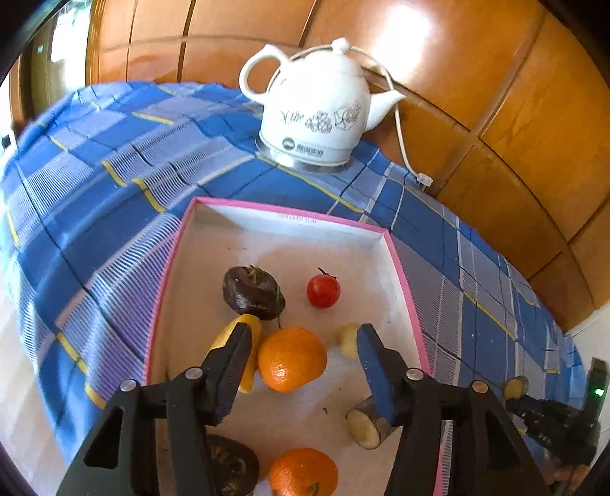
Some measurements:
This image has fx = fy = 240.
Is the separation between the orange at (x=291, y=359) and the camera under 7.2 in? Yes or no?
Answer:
Yes.
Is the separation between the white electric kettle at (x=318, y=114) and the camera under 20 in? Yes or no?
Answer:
Yes.
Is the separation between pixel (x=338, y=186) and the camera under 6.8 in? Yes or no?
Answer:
No.
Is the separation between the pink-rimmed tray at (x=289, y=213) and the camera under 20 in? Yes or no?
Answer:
Yes.
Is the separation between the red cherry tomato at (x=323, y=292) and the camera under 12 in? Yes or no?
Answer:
Yes.
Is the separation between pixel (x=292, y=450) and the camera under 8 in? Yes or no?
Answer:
Yes.
